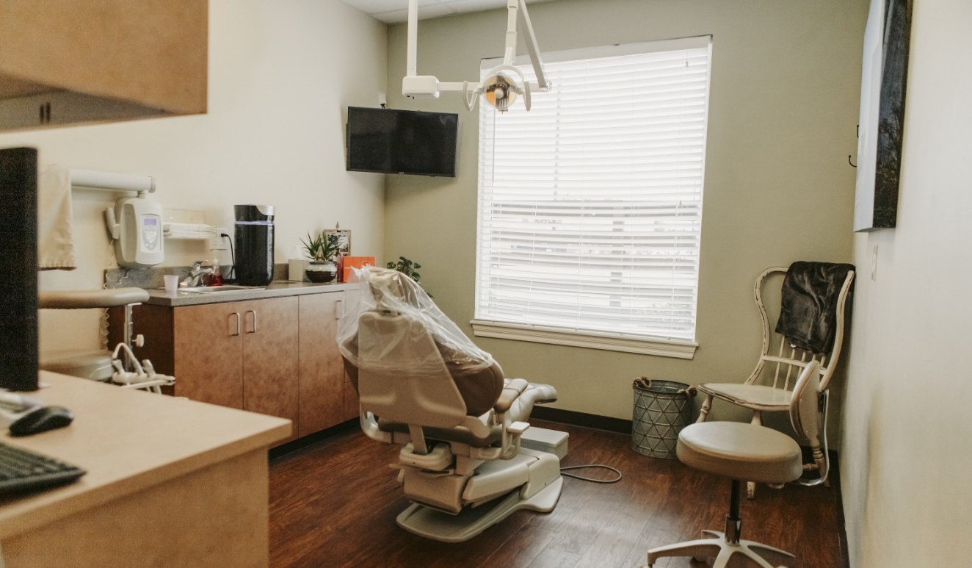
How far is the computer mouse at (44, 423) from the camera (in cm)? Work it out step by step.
Opposite edges: (7, 429), (71, 412)
Actual size: about 11.7 cm
Apparent size = sqrt((71 - 7)^2 + (429 - 412)^2) = 66 px
Focal length: about 590 px
Depth = focal length * actual size / apparent size = 590 * 11.7 / 66 = 104.6 cm
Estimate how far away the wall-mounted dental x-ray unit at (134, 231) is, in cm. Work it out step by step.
Opposite edges: (139, 195), (138, 268)
Actual size: about 35.7 cm
Apparent size = sqrt((139 - 138)^2 + (268 - 195)^2) = 73 px
Depth = focal length * actual size / apparent size = 590 * 35.7 / 73 = 288.5 cm
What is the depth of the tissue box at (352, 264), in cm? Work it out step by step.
Opposite edges: (336, 264), (375, 264)
Actual size: about 26.5 cm
Apparent size = 375 - 336 = 39 px
Depth = focal length * actual size / apparent size = 590 * 26.5 / 39 = 400.9 cm
